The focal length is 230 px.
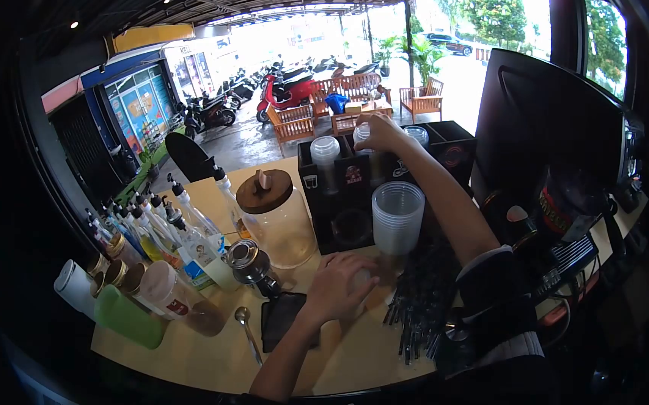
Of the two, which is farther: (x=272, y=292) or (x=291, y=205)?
(x=291, y=205)

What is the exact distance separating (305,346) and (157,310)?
42.4 centimetres

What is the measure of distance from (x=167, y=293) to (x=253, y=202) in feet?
0.81

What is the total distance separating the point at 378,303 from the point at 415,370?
6.80 inches

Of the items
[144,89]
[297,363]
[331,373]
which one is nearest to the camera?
[297,363]

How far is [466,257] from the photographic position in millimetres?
255

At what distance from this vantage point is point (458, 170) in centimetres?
49.0

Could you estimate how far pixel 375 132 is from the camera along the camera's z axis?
1.285 ft

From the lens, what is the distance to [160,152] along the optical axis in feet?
15.36

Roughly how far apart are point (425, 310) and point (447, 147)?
0.35m

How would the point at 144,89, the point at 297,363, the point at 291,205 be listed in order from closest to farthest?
the point at 297,363 → the point at 291,205 → the point at 144,89

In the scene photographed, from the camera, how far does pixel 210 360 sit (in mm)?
395

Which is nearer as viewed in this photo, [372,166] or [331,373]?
[331,373]

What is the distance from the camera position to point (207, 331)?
0.43 meters

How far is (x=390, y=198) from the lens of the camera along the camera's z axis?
16.09 inches

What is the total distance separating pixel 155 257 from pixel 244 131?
5.03 metres

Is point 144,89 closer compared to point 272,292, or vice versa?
point 272,292

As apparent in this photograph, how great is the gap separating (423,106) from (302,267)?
421.1 centimetres

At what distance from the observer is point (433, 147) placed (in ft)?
1.48

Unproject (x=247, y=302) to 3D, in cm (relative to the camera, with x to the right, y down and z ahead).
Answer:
(-18.8, 24.0, 50.6)

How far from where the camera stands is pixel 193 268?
521 millimetres

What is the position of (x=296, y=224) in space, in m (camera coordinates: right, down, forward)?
(-0.080, 0.061, 0.652)

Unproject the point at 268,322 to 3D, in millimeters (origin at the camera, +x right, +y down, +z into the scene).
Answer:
(-127, 264, 454)
